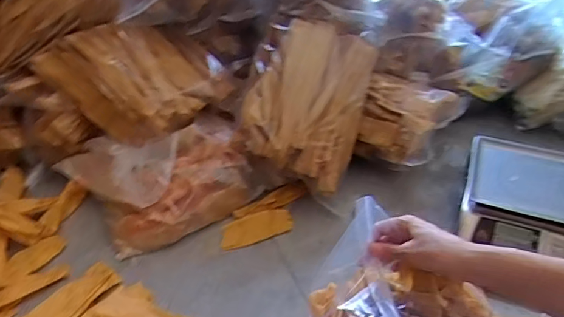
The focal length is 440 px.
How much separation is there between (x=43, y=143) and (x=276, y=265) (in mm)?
685

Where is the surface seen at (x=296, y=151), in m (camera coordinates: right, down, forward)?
(0.033, -0.016, 1.002)

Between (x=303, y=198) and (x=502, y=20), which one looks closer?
(x=303, y=198)

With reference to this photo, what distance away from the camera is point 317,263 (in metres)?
0.984

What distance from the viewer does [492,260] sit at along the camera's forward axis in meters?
0.455

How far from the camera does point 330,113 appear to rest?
107.6 centimetres

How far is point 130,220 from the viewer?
0.993 meters

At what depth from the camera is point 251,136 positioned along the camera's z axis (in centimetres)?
102.9

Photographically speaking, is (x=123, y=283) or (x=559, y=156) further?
(x=559, y=156)

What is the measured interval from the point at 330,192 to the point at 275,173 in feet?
0.462

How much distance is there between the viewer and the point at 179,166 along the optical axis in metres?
1.035

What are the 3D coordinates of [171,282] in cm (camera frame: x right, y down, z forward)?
(-23.4, 26.2, 91.9)

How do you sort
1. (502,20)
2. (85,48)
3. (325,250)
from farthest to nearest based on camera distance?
(502,20)
(85,48)
(325,250)

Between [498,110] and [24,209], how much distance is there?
127.8 cm

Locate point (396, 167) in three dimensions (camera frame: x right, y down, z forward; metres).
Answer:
(0.288, 0.022, 1.097)

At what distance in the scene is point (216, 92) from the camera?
3.783 feet

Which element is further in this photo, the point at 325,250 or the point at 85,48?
the point at 85,48

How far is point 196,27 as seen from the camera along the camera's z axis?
1.208m

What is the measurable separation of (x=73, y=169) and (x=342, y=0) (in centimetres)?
78.7

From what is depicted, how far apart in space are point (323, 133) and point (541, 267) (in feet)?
2.019

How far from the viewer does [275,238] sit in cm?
102.7

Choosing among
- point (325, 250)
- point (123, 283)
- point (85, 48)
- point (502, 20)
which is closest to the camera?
point (123, 283)

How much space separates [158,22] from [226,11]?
0.189 m
